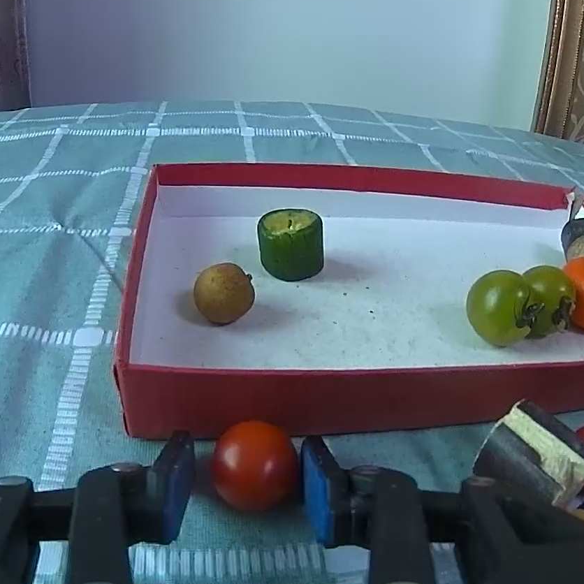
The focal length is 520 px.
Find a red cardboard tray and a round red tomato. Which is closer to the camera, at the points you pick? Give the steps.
Red cardboard tray: at (406, 392), depth ~ 16.8 cm
Round red tomato: at (254, 465), depth ~ 14.2 cm
Comparison: 14.2 < 16.8
Closer to the camera: round red tomato
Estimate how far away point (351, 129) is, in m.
0.54
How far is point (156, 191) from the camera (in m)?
0.30
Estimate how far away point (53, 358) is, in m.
0.20
